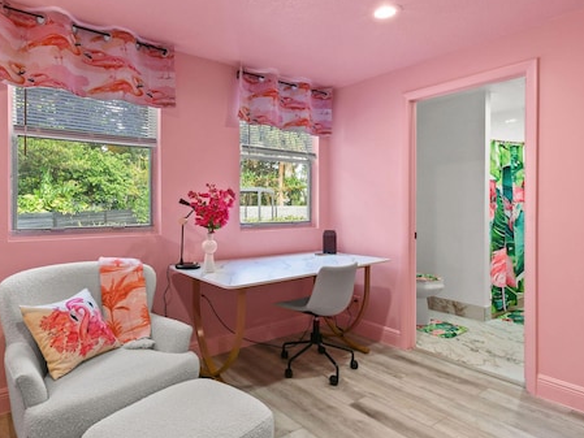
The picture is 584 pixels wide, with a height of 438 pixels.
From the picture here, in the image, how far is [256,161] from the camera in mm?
3567

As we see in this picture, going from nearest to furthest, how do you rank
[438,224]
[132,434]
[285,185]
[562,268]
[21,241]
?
[132,434], [21,241], [562,268], [285,185], [438,224]

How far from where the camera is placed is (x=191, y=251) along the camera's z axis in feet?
9.86

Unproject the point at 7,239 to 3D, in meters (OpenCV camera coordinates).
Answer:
(-1.72, 0.13, 2.15)

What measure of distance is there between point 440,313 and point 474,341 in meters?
0.88

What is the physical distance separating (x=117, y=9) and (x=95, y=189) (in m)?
1.18

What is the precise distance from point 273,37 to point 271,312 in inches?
92.4

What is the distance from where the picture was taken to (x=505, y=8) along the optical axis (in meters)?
2.41

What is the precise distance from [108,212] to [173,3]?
1.46 m

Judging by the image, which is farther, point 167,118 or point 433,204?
point 433,204

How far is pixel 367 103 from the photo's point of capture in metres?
3.69

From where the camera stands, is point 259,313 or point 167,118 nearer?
point 167,118

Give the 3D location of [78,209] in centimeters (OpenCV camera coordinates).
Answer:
(-146, -6, 249)

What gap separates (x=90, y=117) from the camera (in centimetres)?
249

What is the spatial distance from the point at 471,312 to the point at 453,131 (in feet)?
6.55

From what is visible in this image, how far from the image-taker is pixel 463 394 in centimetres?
272

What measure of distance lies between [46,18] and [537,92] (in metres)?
3.17

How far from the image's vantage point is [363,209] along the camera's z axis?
12.5 ft

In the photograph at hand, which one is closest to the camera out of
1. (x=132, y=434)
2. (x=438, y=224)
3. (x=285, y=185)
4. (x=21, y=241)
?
(x=132, y=434)

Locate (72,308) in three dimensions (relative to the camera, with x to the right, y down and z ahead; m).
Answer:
(-1.15, 0.47, 1.93)

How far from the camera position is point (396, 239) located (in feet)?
11.6

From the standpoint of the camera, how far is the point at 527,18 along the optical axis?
2.56 metres

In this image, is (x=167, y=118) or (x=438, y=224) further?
(x=438, y=224)
